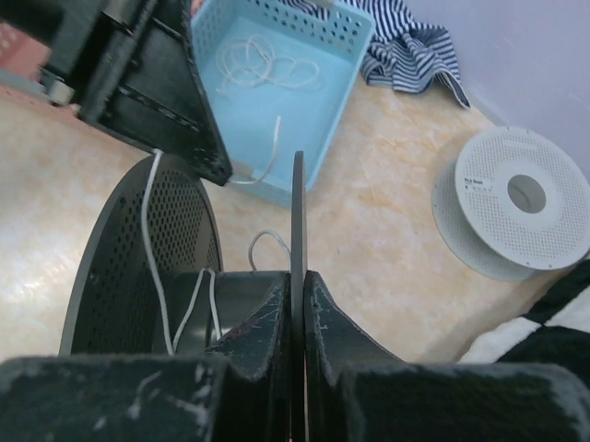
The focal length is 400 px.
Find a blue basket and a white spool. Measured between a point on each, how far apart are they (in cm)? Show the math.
Blue basket: at (329, 41), depth ~ 58.8 cm
White spool: at (513, 204), depth ~ 49.5 cm
Gap across the image ~ 33.4 cm
Depth gap = 58.8 - 49.5 = 9.3 cm
Total distance = sqrt(gap across the image**2 + depth gap**2) = sqrt(33.4**2 + 9.3**2) = 34.7 cm
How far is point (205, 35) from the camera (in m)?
0.518
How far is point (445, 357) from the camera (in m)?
0.477
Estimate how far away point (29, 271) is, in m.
0.425
